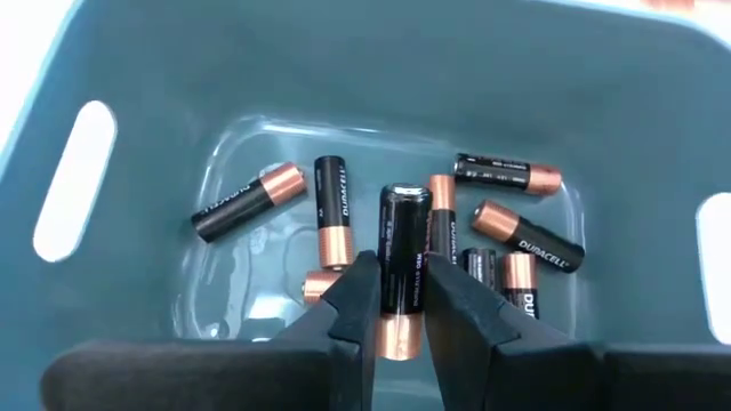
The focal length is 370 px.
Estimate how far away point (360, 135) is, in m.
0.17
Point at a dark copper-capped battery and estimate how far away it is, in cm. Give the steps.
Pixel: (521, 279)
Edge pixels: (505, 286), (537, 284)
Apparent span = √((537 − 505)² + (286 − 284)²) = 32 px
Physical span ≈ 1.3 cm
Depth = focal length × physical span ÷ apparent span = 370 × 1.3 ÷ 32 = 15.0 cm
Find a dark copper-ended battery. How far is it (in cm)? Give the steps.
Pixel: (272, 188)
Edge pixels: (196, 231), (301, 173)
Apparent span = √((301 − 196)² + (231 − 173)²) = 120 px
Physical span ≈ 4.9 cm
Depth = focal length × physical span ÷ apparent span = 370 × 4.9 ÷ 120 = 15.1 cm
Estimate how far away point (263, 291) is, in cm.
15.6
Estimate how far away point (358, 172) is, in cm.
17.2
